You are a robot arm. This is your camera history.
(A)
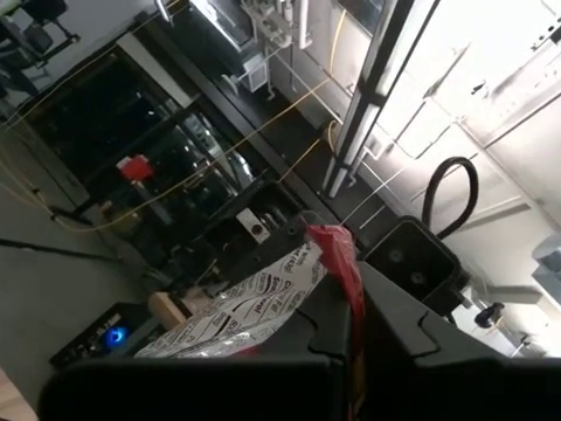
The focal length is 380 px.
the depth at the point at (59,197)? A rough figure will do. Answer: Approx. 176 inches
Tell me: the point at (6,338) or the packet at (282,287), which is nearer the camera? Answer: The packet at (282,287)
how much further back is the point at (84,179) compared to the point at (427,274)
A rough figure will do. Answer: Approx. 179 inches
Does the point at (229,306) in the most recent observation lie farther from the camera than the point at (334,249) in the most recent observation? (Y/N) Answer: Y
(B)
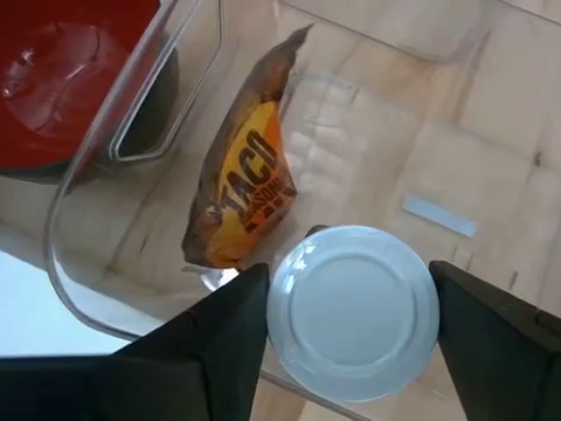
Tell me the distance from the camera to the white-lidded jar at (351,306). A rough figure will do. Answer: Approx. 4 inches
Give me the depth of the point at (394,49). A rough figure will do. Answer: Approx. 9 inches
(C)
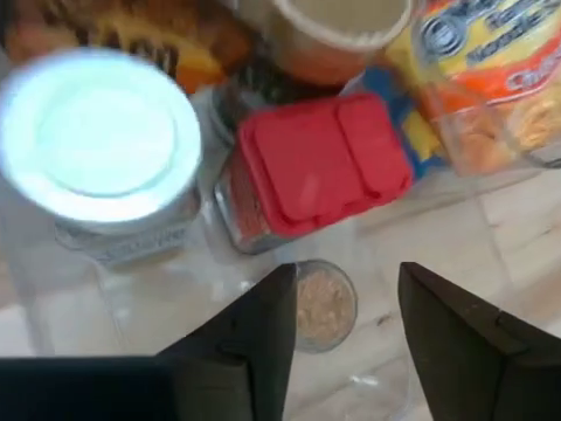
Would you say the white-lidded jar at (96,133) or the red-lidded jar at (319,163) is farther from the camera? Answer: The red-lidded jar
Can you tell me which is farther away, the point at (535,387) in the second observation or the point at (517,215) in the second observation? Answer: The point at (517,215) in the second observation
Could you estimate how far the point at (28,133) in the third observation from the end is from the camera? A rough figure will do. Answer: Approx. 191 inches
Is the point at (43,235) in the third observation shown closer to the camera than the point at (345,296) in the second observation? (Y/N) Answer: N
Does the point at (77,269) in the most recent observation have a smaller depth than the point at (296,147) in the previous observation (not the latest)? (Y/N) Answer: Y
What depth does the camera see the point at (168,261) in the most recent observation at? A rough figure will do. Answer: Approx. 8 inches
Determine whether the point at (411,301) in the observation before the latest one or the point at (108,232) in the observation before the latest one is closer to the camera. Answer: The point at (411,301) in the observation before the latest one
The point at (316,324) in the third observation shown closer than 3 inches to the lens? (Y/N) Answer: N
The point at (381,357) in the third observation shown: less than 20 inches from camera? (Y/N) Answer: Y
